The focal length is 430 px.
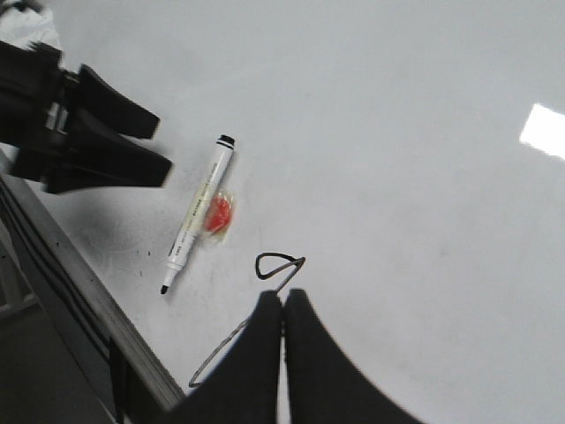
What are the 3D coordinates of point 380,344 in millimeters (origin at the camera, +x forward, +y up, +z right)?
(298, -97, 65)

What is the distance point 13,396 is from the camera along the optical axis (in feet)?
3.53

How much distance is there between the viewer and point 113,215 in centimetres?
42.6

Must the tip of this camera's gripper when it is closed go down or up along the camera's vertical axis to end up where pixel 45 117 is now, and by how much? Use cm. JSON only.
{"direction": "up", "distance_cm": 8.1}

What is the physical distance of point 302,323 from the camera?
91 millimetres

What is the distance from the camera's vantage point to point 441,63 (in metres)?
0.33

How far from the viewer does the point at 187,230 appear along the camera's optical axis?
0.37 metres

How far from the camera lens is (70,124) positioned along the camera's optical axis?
0.27 meters

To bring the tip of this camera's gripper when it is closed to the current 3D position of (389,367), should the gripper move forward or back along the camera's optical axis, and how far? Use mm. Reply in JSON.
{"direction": "forward", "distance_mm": 174}

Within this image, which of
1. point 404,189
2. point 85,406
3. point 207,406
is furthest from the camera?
point 85,406

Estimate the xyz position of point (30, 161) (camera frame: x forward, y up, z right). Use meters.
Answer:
(0.260, 0.025, -0.153)

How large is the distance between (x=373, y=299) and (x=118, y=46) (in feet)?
1.29

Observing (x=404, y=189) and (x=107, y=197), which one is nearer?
(x=404, y=189)

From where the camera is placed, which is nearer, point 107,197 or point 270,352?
point 270,352

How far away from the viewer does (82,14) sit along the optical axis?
0.53m

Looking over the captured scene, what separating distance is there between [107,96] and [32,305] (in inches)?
42.58

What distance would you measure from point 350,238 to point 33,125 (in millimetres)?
219

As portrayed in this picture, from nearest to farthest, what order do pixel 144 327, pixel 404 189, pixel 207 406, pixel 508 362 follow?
pixel 207 406
pixel 508 362
pixel 404 189
pixel 144 327

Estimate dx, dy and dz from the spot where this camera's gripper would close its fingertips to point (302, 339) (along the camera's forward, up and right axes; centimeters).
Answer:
(-3.2, 0.5, 0.2)

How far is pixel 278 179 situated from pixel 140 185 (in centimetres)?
11.6

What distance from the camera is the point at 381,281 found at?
308 mm

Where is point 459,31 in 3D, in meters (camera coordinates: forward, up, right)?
(0.327, 0.129, 0.130)

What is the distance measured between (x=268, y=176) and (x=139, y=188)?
140mm

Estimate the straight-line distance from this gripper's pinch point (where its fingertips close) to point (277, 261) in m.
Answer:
0.23

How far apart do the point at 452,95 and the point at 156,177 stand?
0.723 feet

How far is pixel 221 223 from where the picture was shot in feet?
1.23

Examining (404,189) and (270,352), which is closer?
(270,352)
